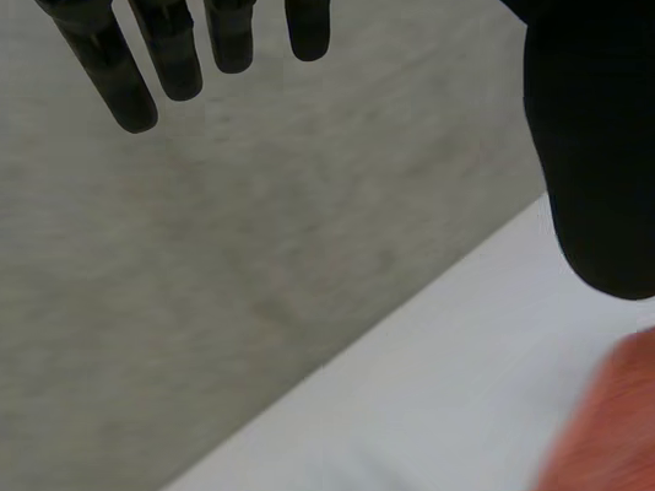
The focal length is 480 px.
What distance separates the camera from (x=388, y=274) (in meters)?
0.709

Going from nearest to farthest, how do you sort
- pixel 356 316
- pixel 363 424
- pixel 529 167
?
1. pixel 363 424
2. pixel 356 316
3. pixel 529 167

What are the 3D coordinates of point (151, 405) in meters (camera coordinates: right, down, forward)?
(-0.213, 0.194, 0.581)

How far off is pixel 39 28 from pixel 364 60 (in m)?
0.425

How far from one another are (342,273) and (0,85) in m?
0.475

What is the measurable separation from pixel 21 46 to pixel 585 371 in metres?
0.666

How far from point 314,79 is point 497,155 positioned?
33.2 centimetres

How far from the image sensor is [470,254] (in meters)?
0.750

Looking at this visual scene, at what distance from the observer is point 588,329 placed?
1.352 feet

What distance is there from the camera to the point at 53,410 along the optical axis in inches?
21.38

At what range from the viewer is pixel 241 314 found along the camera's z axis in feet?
2.057

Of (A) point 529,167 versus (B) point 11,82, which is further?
(A) point 529,167

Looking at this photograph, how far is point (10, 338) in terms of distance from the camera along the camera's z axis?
531 millimetres

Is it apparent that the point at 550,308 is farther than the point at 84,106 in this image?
No

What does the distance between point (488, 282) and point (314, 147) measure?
0.972 ft

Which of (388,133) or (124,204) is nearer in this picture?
(124,204)

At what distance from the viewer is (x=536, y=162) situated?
82.5 cm

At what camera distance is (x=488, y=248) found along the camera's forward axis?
2.388ft

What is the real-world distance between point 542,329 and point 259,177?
390 millimetres

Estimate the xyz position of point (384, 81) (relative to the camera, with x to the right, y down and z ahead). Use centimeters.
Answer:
(8.6, -24.8, 72.3)

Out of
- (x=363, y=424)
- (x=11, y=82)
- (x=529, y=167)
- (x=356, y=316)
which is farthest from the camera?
(x=529, y=167)

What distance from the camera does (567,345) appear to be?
1.338ft

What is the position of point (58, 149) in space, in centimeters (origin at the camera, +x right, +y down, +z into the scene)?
(-31.6, -11.3, 55.8)
